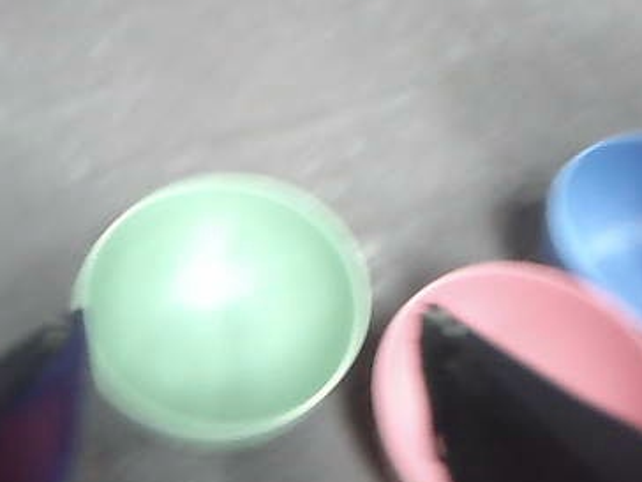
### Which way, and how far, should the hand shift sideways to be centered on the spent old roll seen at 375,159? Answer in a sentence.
The camera can't see the spent old roll from here.

### Point to a green bowl.
221,304

